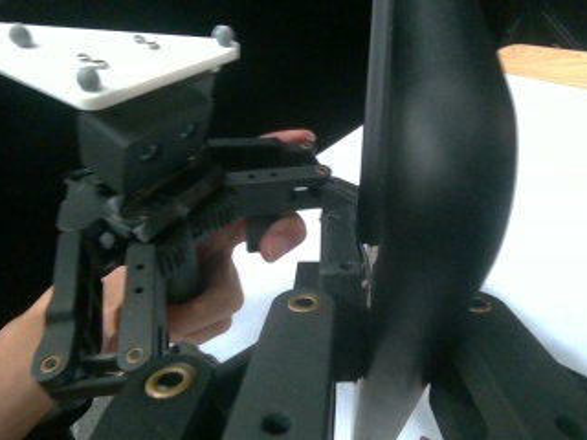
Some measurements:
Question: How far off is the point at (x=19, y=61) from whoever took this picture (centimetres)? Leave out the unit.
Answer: 13.9

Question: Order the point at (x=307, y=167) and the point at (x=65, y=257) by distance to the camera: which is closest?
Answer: point at (x=65, y=257)

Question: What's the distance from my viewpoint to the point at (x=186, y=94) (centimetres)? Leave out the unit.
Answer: 16.2

